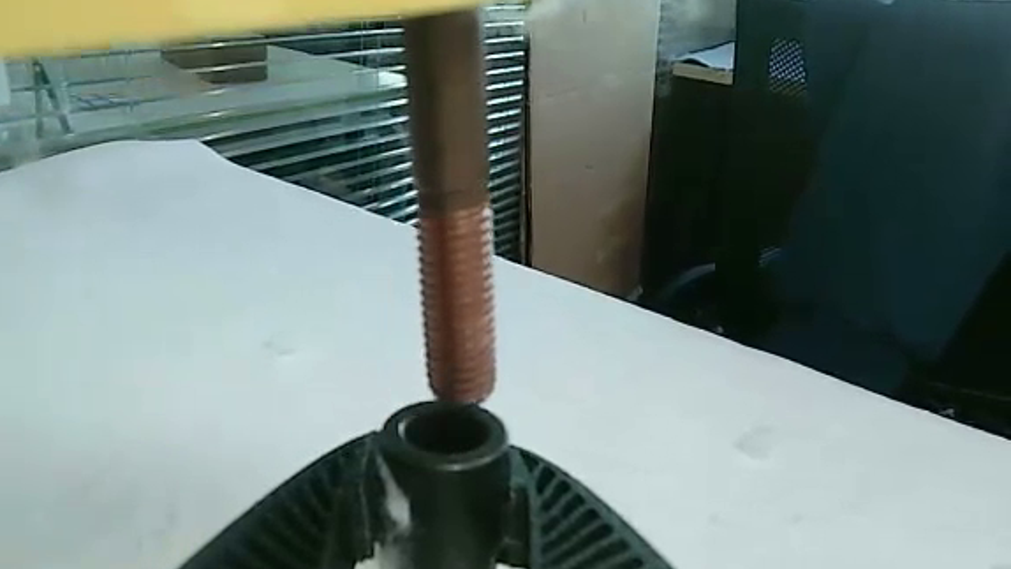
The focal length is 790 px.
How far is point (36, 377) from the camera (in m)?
0.378
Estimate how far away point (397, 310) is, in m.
0.463
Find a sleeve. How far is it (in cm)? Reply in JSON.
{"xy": [444, 545], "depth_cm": 12.1}
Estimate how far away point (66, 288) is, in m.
0.460
